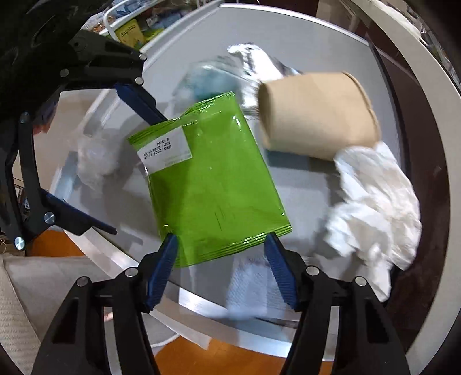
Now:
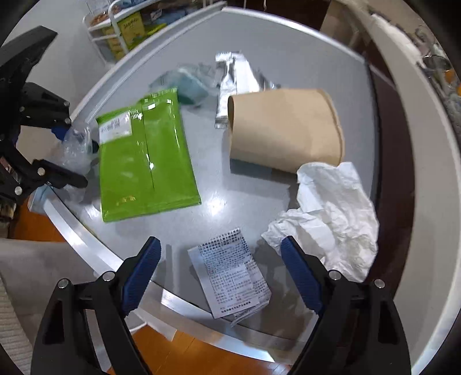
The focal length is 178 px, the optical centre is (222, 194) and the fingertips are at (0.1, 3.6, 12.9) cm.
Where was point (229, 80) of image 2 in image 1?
[249, 70]
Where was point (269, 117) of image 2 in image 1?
[308, 102]
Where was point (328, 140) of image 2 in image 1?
[363, 123]
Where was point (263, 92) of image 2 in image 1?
[290, 79]
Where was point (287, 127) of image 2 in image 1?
[326, 112]
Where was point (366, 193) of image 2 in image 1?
[402, 171]
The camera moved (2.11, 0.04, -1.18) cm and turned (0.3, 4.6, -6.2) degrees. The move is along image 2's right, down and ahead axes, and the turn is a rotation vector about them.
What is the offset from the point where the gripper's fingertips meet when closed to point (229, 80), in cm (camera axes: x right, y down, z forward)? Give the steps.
Same point in image 1: (249, 70)
Lens distortion: too large to triangulate
Depth ≈ 16.0 cm
Right of the camera ≈ 0.8 cm
Down from the camera ≈ -12.1 cm
Offset = (right, down, depth) − fingertips = (0.8, -12.1, 16.0) − (0.1, 3.6, 12.9) = (0.7, -15.7, 3.1) cm
Is that point where the fingertips would close? no
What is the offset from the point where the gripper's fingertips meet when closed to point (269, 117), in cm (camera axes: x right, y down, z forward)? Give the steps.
Same point in image 1: (308, 102)
Lens distortion: too large to triangulate
Depth ≈ 11.5 cm
Right of the camera ≈ 3.4 cm
Down from the camera ≈ -5.5 cm
Offset = (right, down, depth) − fingertips = (3.4, -5.5, 11.5) − (0.1, 3.6, 12.9) = (3.3, -9.1, -1.4) cm
Is that point where the fingertips would close? no
